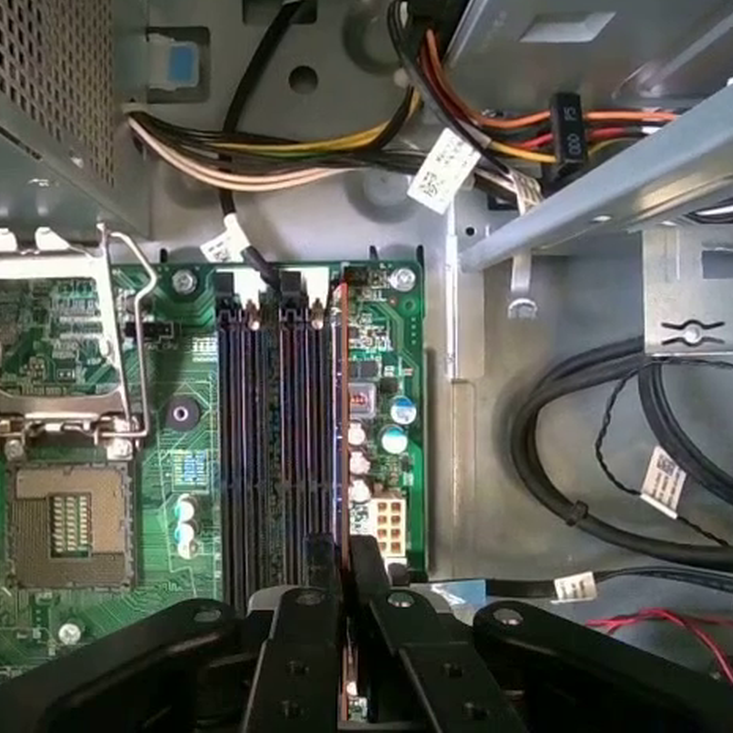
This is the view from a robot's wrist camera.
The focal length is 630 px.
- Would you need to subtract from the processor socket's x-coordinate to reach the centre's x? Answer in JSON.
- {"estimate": "no"}
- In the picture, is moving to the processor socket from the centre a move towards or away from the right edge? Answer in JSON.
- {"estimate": "away from"}
